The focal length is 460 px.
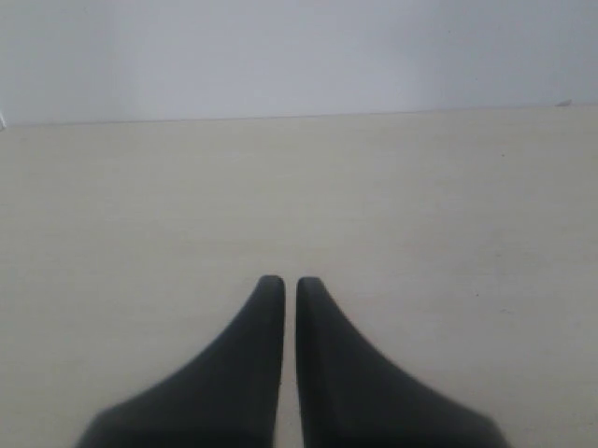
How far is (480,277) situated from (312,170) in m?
0.225

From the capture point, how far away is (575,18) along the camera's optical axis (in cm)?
58.3

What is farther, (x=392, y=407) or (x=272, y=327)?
(x=272, y=327)

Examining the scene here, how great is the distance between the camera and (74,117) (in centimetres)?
63.3

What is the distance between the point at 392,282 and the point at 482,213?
5.43 inches

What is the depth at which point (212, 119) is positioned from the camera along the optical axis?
650 mm

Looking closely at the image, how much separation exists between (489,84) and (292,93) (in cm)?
26.8

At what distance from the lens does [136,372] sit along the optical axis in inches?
12.42

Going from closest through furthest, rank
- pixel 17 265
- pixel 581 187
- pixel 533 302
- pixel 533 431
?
pixel 533 431 → pixel 533 302 → pixel 17 265 → pixel 581 187

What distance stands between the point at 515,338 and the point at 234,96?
0.449 m

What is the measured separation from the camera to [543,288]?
0.366 meters

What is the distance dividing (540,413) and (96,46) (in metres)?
0.591

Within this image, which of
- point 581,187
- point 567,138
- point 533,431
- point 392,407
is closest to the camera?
point 392,407

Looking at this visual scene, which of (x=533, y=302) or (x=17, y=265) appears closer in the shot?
(x=533, y=302)

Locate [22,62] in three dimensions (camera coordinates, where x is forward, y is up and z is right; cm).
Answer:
(58.6, 17.8, -34.6)

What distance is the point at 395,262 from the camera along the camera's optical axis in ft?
1.302

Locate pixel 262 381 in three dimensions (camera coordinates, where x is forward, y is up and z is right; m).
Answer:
(0.068, -0.026, -0.005)

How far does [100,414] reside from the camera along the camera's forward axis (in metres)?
0.290

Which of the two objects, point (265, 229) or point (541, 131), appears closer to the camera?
point (265, 229)

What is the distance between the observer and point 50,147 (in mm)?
599

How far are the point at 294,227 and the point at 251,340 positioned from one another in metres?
0.360

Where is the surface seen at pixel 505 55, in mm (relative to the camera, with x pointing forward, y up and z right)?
(609, 194, 274)

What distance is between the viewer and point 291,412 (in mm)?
291
